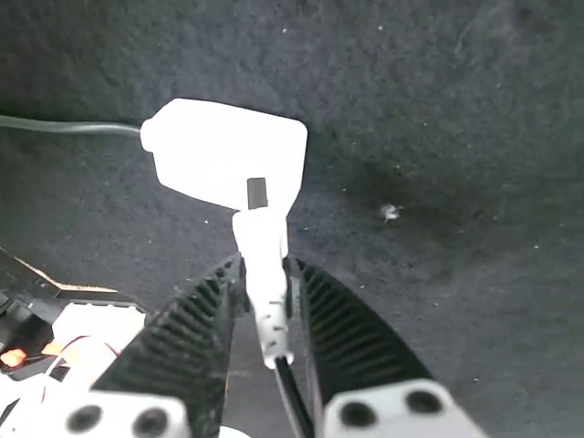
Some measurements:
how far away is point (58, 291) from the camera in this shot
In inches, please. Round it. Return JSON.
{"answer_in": 10}

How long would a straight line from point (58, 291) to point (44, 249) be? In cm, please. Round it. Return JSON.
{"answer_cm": 4}

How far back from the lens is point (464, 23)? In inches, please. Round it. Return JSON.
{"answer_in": 4}

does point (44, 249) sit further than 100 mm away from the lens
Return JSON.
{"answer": true}

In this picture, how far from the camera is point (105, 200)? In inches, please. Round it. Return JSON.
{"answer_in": 7}

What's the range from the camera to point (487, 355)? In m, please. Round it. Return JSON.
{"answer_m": 0.19}

